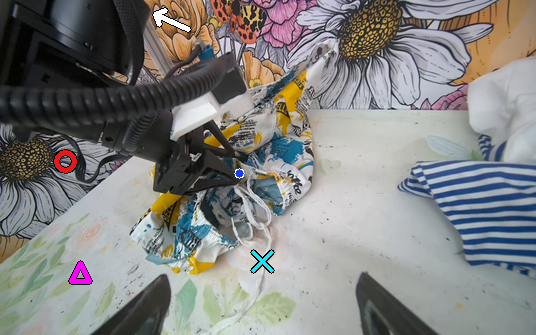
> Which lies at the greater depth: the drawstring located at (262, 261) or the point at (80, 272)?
the point at (80, 272)
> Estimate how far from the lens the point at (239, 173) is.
28.8 cm
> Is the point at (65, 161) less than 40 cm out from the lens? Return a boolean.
false
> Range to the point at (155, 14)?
56.2 cm
